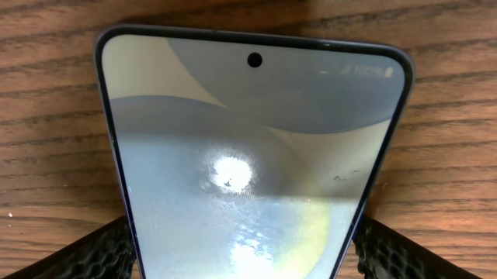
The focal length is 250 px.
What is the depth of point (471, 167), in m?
0.080
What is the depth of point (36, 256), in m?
0.105
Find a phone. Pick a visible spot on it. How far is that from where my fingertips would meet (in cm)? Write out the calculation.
Where the fingertips would meet: pixel (246, 229), depth ≈ 9.5 cm
Phone: pixel (252, 116), depth ≈ 7.0 cm
Forward = object depth - fingertip depth = 7.0 - 9.5 = -2.5 cm
Right of the fingertips ≈ 0.2 cm
Down from the fingertips ≈ -4.0 cm
Straight-line distance = sqrt(forward^2 + right^2 + down^2) = sqrt((-2.5)^2 + 0.2^2 + (-4.0)^2) = 4.7 cm
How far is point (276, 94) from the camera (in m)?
0.067
